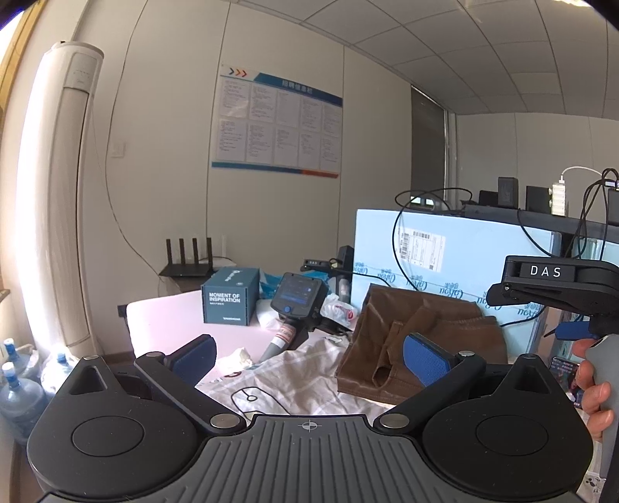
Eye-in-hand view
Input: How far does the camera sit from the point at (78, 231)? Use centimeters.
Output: 98.3
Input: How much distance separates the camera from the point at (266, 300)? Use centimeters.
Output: 77.2
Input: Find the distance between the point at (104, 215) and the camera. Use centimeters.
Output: 136.2
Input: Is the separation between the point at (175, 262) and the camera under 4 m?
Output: Yes
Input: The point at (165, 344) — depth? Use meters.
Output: 0.544
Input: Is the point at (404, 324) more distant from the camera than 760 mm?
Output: No
